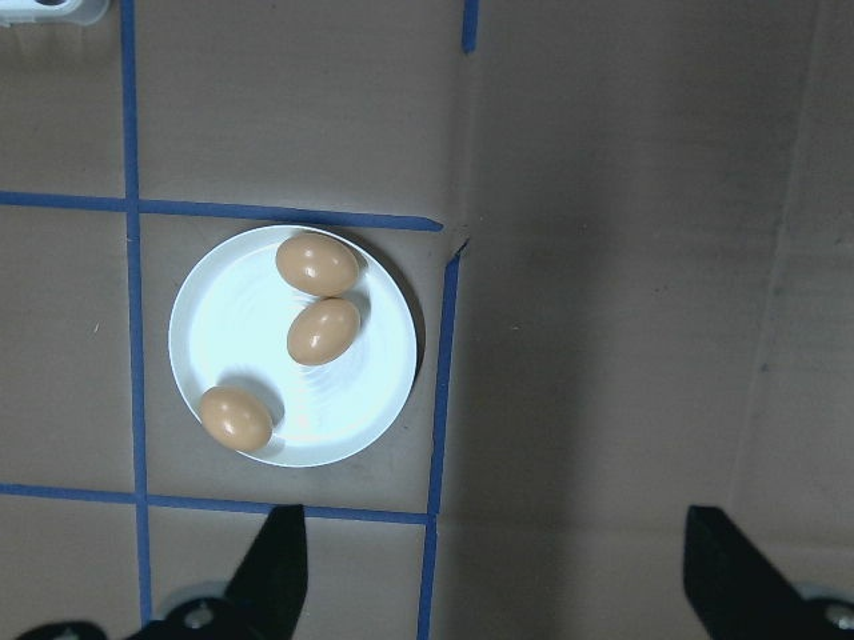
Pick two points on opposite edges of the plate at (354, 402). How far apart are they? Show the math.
Actual size ~ 18.2 cm
Edge pixels: (192, 268), (394, 419)
Apparent size = sqrt((394 - 192)**2 + (419 - 268)**2) = 252 px
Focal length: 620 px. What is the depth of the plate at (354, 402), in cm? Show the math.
Depth = focal length * actual size / apparent size = 620 * 18.2 / 252 = 44.8 cm
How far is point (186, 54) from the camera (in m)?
0.428
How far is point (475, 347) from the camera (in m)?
0.463
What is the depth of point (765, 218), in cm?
43.9
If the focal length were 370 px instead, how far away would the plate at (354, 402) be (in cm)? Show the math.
Depth = focal length * actual size / apparent size = 370 * 18.2 / 252 = 26.7 cm
